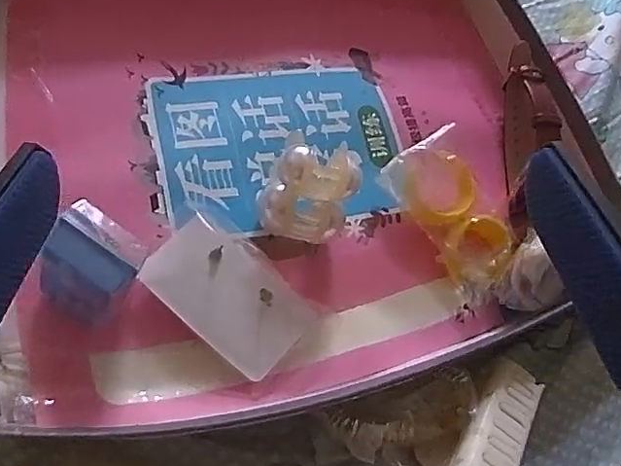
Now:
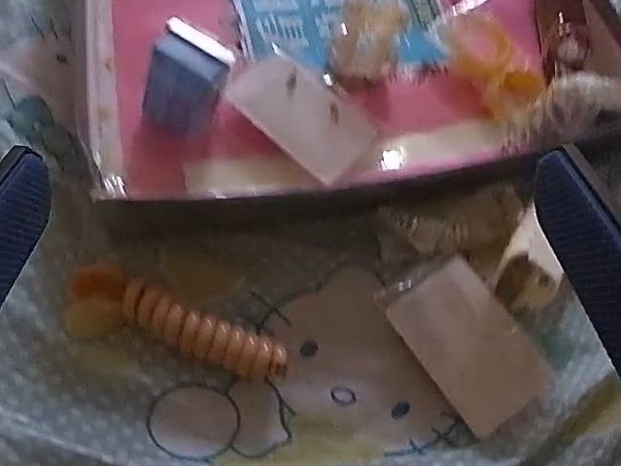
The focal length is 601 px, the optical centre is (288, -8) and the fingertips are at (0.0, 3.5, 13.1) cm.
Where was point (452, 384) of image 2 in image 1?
out of view
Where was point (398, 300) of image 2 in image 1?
out of view
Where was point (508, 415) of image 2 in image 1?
out of view
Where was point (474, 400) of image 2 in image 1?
out of view
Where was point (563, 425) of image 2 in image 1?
out of view
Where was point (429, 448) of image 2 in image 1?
out of view
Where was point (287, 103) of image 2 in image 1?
[209, 288]
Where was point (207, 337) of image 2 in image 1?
out of view
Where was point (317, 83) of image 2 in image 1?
[245, 258]
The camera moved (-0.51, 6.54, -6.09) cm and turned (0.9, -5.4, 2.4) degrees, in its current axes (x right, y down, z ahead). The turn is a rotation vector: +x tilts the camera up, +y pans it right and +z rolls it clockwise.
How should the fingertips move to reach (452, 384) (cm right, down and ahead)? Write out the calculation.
Same point in image 1: out of view, so can't triangulate
Depth ≈ 18.6 cm
Right of the camera ≈ 6.2 cm
Down from the camera ≈ 14.9 cm
Offset = (right, down, depth) − fingertips = (6.2, 14.9, 18.6) − (0.0, 3.5, 13.1) = (6.2, 11.4, 5.5) cm
Between the fingers? no
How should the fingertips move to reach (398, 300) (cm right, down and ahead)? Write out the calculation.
Same point in image 1: out of view, so can't triangulate
Depth ≈ 20.5 cm
Right of the camera ≈ 4.2 cm
Down from the camera ≈ 11.8 cm
Offset = (right, down, depth) − fingertips = (4.2, 11.8, 20.5) − (0.0, 3.5, 13.1) = (4.2, 8.3, 7.4) cm
Between the fingers? no
